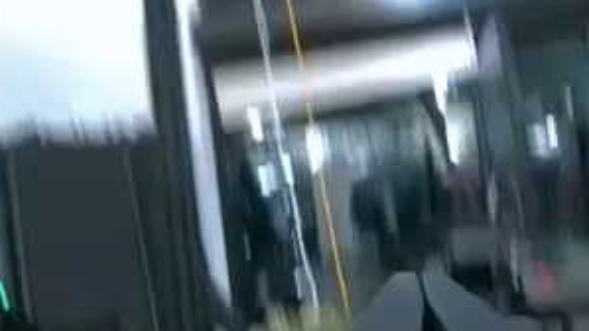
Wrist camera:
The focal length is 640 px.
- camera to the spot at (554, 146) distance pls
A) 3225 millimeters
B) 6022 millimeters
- A) 3225 millimeters
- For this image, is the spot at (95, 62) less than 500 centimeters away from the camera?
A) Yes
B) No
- A) Yes
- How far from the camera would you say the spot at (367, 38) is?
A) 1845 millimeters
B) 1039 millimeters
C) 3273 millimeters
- C) 3273 millimeters
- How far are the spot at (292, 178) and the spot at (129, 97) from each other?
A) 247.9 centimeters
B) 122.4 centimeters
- B) 122.4 centimeters
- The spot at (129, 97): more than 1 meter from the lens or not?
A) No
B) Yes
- B) Yes
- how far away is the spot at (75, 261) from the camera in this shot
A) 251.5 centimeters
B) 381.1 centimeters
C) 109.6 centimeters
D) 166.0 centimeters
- D) 166.0 centimeters
